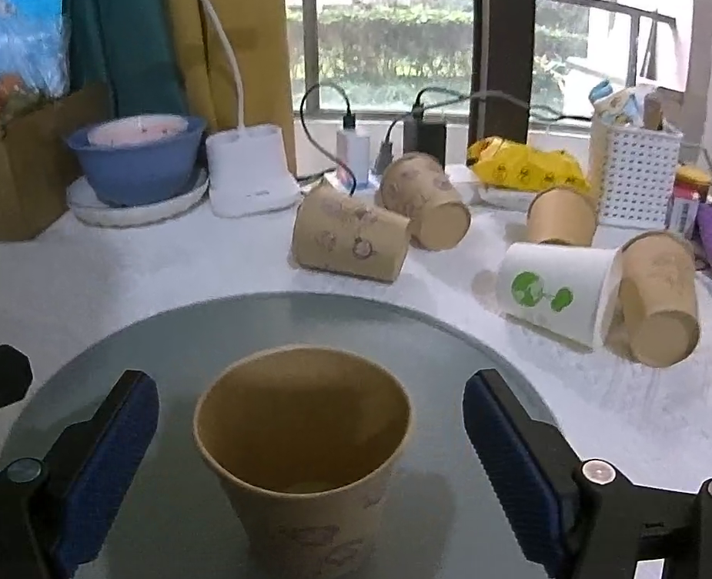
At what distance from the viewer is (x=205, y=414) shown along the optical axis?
0.15m

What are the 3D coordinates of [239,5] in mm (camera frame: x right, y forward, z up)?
(-125, 447, 313)

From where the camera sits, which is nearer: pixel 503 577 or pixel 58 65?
pixel 503 577

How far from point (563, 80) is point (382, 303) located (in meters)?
2.28

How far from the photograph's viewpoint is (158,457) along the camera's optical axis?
22.8 centimetres

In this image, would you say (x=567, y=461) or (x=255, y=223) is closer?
(x=567, y=461)

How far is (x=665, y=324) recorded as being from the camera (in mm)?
269

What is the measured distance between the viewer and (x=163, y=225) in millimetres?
477

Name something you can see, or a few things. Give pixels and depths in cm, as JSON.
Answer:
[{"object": "white desk lamp", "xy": [252, 176], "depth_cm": 52.7}, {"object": "blue bowl", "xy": [135, 162], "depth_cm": 44.2}, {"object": "brown paper cup", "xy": [309, 458], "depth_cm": 20.2}]

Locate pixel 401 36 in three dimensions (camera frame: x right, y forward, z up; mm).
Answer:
(211, 1797, 1056)

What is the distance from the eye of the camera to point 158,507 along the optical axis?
0.662 ft

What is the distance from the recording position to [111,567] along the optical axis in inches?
6.64

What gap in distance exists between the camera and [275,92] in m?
0.52

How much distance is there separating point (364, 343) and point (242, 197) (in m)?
0.27

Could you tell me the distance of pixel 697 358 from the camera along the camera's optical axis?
0.953 ft

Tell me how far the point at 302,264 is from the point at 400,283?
8.5 cm

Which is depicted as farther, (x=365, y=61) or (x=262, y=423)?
(x=365, y=61)

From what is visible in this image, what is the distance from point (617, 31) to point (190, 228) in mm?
2267
